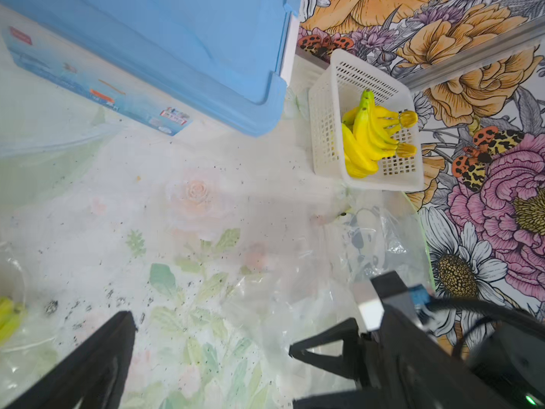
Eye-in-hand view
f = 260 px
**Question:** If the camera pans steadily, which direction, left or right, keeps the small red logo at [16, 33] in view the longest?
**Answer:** left

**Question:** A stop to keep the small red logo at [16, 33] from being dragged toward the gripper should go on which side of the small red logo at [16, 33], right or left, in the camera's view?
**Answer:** right

